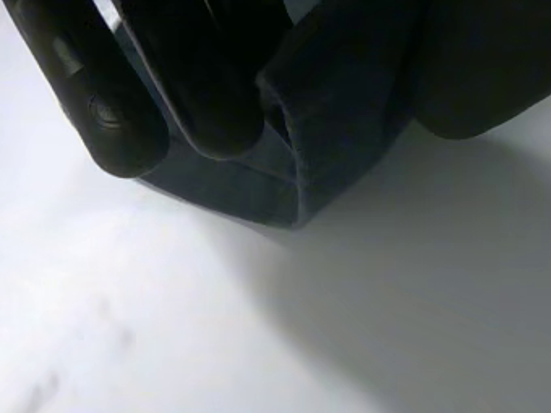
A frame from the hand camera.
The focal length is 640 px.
Question: Figure out whether the spot at (52, 277) or the spot at (133, 339) is nearer the camera.
A. the spot at (133, 339) B. the spot at (52, 277)
Answer: A

Question: Figure out whether the spot at (521, 368) or the spot at (277, 323) is nearer the camera.
A. the spot at (521, 368) B. the spot at (277, 323)
Answer: A

